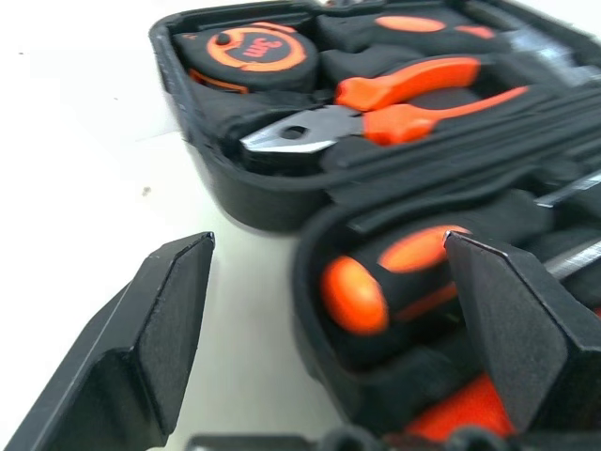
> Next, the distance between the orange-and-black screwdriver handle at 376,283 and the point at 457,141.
6.9 cm
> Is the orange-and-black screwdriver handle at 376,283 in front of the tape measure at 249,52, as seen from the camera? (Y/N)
Y
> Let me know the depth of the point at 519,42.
20.7 cm
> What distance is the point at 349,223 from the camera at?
10.9 cm
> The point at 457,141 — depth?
13.4 cm
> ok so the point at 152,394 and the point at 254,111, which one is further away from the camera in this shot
The point at 254,111
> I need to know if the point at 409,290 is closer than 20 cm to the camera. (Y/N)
Y
